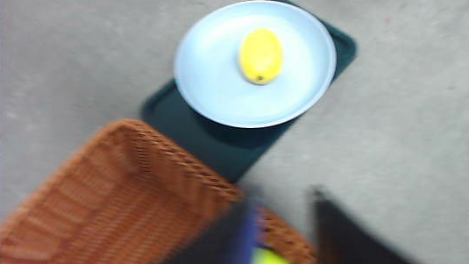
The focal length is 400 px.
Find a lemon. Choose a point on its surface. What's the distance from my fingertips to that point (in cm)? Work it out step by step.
Where the fingertips would meet: pixel (284, 198), depth ≈ 13.3 cm
Lemon: pixel (261, 49), depth ≈ 48.6 cm
Forward = object depth − fingertip depth = 48.6 − 13.3 = 35.3 cm
Right of the fingertips ≈ -2.8 cm
Down from the fingertips ≈ -11.1 cm
Total distance = √(forward² + right² + down²) = √(35.3² + (-2.8)² + (-11.1)²) = 37.1 cm
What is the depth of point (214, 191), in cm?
39.0
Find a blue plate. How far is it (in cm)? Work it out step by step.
Location: (212, 84)
Opposite edges: (174, 64), (335, 64)
Apparent size = 335 − 174 = 161 px
Real size ≈ 20.7 cm
Depth = focal length × real size / apparent size = 400 × 20.7 / 161 = 51.4 cm
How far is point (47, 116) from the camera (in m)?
0.522
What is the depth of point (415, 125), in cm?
47.3
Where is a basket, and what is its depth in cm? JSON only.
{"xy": [132, 196], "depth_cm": 45.0}
